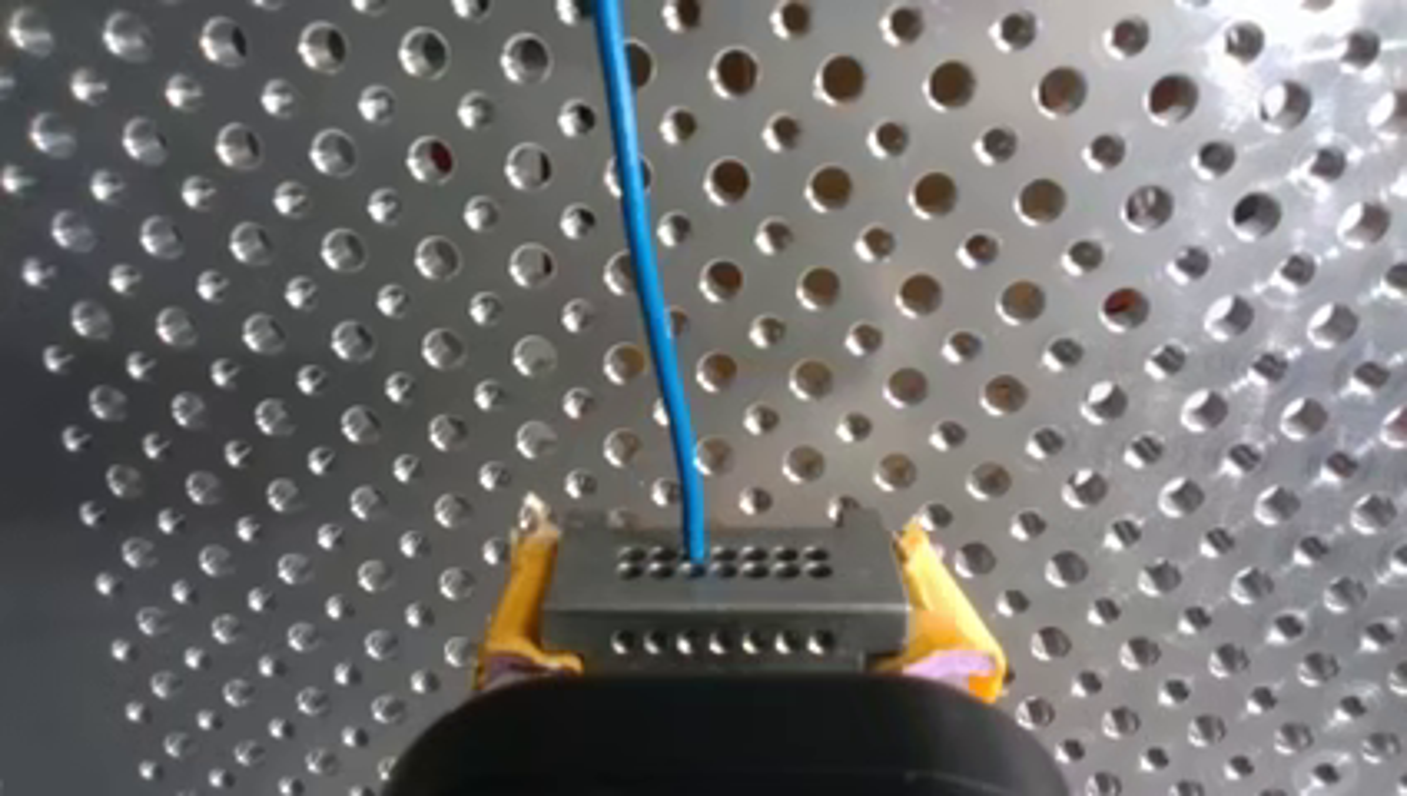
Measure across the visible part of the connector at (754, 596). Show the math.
Physical span ≈ 3.9 cm
Opposite edges: (545, 601), (903, 593)
Span in the image = sqrt((903 - 545)^2 + (601 - 593)^2) = 358 px
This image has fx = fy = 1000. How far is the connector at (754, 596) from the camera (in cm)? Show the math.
Depth = focal length * physical span / span in the image = 1000 * 3.9 / 358 = 10.9 cm
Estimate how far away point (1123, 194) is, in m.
0.192
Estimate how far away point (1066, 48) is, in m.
0.183
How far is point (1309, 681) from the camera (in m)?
0.231
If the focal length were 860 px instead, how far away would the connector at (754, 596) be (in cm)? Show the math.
Depth = focal length * physical span / span in the image = 860 * 3.9 / 358 = 9.4 cm
